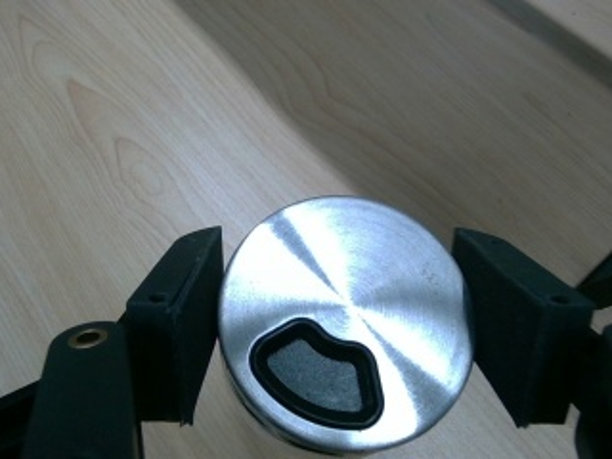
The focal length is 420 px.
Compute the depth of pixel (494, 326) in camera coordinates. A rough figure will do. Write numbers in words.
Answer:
Eighty-four millimetres
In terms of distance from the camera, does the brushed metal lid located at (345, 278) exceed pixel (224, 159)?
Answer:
No
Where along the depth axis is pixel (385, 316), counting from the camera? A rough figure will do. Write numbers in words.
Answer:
Eighty-six millimetres
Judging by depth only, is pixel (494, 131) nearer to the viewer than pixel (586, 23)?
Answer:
Yes
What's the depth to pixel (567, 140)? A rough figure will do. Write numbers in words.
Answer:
Three hundred fifty-nine millimetres
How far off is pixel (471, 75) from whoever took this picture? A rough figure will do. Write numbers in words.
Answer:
Three hundred eighty-eight millimetres
